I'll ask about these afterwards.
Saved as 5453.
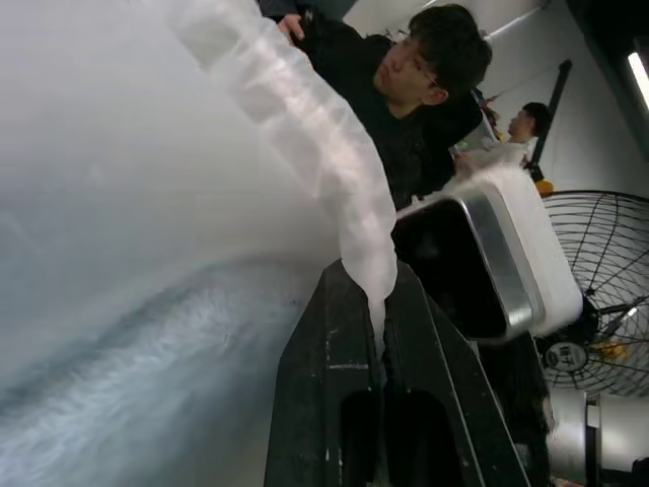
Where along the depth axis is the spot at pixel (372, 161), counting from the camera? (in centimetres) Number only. 7.6
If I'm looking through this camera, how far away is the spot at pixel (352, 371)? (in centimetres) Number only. 6.1
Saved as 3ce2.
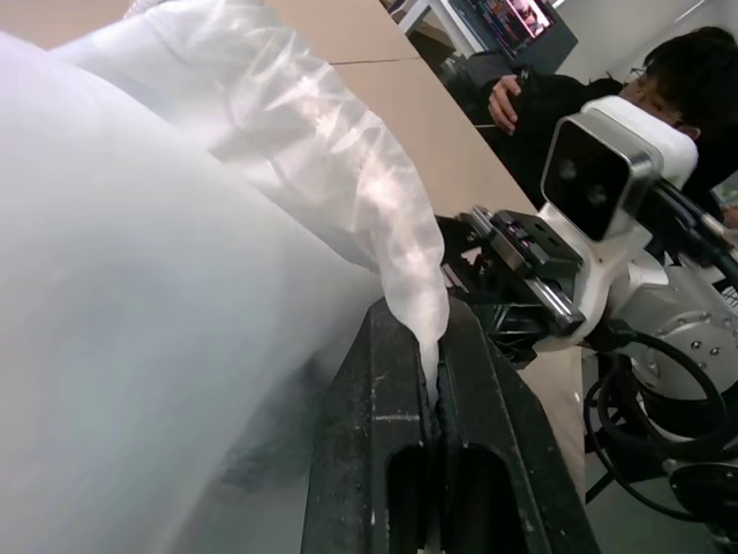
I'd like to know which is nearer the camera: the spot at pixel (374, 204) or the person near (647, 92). spot at pixel (374, 204)
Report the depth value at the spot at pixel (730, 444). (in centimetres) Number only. 25.9
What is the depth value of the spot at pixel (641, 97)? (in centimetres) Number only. 92.0
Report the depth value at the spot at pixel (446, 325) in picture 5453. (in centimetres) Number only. 6.7
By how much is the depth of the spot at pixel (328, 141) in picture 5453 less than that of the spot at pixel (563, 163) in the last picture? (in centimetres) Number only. 10.7
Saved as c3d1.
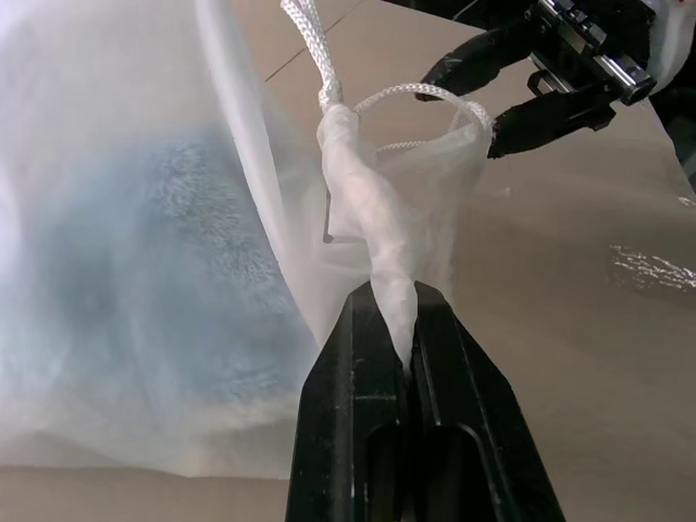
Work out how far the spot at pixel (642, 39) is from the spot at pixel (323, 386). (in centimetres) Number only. 21.1
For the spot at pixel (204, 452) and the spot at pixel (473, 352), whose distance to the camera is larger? spot at pixel (204, 452)
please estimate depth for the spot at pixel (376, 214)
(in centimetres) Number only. 7.5
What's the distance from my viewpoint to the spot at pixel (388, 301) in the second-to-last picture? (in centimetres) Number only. 7.5
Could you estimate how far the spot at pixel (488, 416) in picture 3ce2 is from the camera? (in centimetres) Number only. 6.1
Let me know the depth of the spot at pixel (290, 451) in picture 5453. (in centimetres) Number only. 5.3
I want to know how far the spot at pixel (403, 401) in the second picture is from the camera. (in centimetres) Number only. 6.3
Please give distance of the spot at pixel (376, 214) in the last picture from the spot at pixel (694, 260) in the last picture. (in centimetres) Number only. 29.3
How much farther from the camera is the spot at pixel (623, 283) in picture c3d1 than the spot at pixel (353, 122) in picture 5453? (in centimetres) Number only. 16.9
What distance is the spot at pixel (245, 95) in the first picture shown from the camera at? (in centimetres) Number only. 8.4
